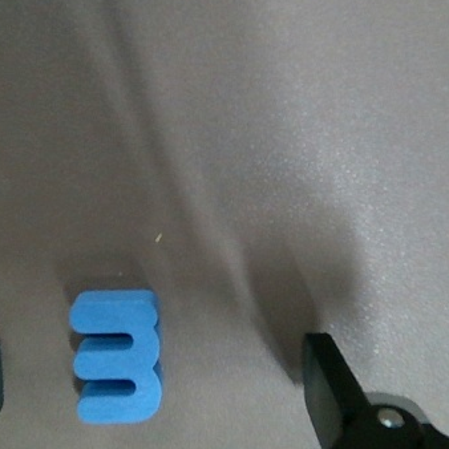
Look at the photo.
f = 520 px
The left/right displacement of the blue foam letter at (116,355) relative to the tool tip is 0.9 cm left.
